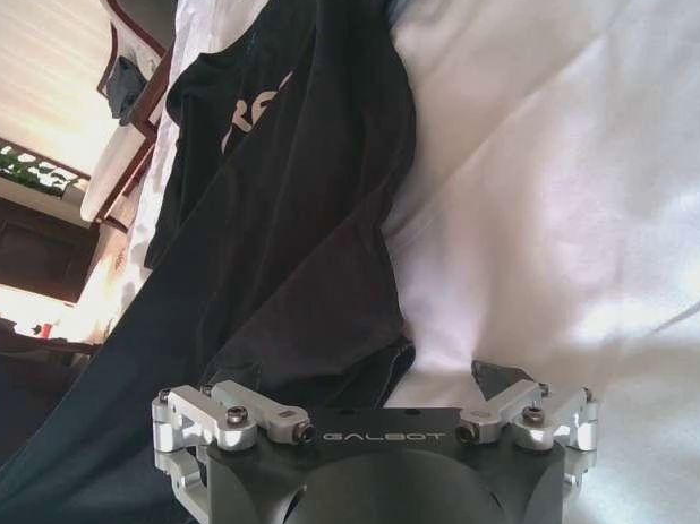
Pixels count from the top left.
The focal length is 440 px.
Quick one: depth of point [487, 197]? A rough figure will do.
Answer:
23cm
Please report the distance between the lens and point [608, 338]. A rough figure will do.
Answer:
17cm
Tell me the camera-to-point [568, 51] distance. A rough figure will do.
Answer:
22cm
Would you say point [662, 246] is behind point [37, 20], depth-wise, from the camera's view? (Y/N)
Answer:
N
